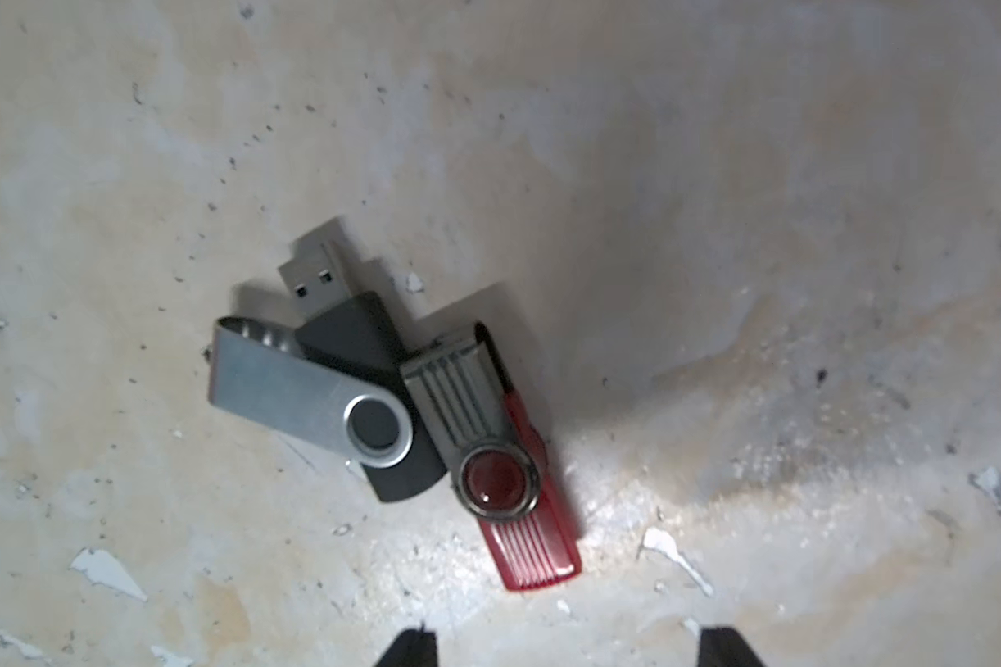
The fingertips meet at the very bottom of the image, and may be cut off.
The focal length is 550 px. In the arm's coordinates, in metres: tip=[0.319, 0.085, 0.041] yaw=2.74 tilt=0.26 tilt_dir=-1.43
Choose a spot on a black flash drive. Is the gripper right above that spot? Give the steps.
Black flash drive: at (353, 341)
Where the gripper would land: (559, 569)
Offset right in the image ≈ -0.043 m
Offset up in the image ≈ 0.046 m
Image right, in the arm's axes = (cos(yaw), sin(yaw)) = (cos(2.74), sin(2.74)) = (-0.920, 0.391)
Image up, in the arm's axes = (-sin(yaw), cos(yaw)) = (-0.391, -0.920)
Move = offset right · image right + offset up · image up = -0.043 · (-0.920, 0.391) + 0.046 · (-0.391, -0.920) = (0.022, -0.059) m
Target = tip + move = (0.319, 0.085) + (0.022, -0.059) = (0.341, 0.026) m
Distance to move = √(0.022² + (-0.059)²) = 0.063 m
Lined up (within 0.02 m)? 0.063 ≥ 0.02, so no
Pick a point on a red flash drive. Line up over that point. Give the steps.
Red flash drive: at (532, 540)
Where the gripper would land: (559, 569)
Offset right in the image ≈ -0.006 m
Offset up in the image ≈ 0.006 m
Image right, in the arm's axes = (cos(yaw), sin(yaw)) = (cos(2.74), sin(2.74)) = (-0.920, 0.391)
Image up, in the arm's axes = (-sin(yaw), cos(yaw)) = (-0.391, -0.920)
Move = offset right · image right + offset up · image up = -0.006 · (-0.920, 0.391) + 0.006 · (-0.391, -0.920) = (0.003, -0.008) m
Target = tip + move = (0.319, 0.085) + (0.003, -0.008) = (0.322, 0.077) m
Distance to move = √(0.003² + (-0.008)²) = 0.009 m
Lined up before moving (within 0.02 m)? 0.009 < 0.02, so yes
